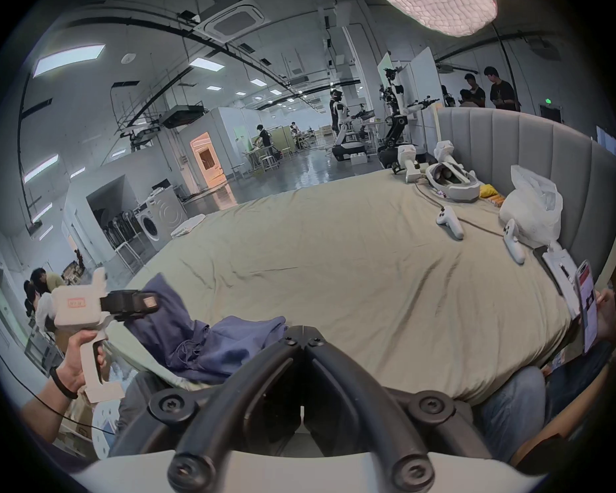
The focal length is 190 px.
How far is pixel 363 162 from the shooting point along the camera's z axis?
3243 millimetres

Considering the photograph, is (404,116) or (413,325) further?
(404,116)

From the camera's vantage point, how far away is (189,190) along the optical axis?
20.790 ft

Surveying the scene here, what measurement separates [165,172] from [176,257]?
24.618 feet

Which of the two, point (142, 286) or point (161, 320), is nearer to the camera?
point (161, 320)

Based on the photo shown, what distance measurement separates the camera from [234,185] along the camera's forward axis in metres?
5.369

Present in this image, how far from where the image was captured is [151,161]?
5.018 m

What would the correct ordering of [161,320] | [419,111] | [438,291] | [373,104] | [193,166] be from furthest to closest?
[193,166], [373,104], [419,111], [438,291], [161,320]

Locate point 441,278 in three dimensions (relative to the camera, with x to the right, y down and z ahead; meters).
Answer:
(0.293, 0.071, 0.344)

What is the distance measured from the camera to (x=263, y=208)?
1019 mm

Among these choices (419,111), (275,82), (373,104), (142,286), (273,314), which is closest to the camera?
(273,314)

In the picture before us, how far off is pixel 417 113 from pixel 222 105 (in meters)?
6.735

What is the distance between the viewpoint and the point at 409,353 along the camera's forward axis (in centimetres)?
25.1

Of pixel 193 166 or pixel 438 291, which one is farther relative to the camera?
pixel 193 166

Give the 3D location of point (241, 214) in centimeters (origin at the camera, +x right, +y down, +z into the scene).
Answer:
(-39.4, -18.8, 105.5)

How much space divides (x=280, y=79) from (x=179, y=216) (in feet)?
20.965

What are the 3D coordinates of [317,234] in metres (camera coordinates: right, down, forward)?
(0.034, -0.041, 0.633)

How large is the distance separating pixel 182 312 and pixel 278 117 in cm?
756.8

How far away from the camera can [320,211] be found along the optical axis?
0.779m

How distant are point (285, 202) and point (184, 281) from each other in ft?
2.077

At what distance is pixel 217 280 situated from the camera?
22.11 inches

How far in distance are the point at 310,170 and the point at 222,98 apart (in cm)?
530.0

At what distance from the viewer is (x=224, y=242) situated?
0.792 m
